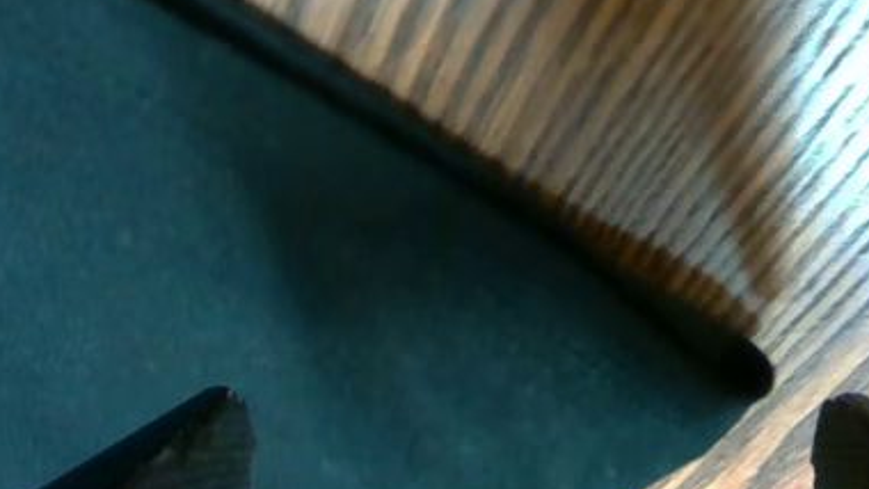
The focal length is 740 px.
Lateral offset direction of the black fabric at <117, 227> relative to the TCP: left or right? left
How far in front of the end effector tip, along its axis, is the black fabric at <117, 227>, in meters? 0.023 m
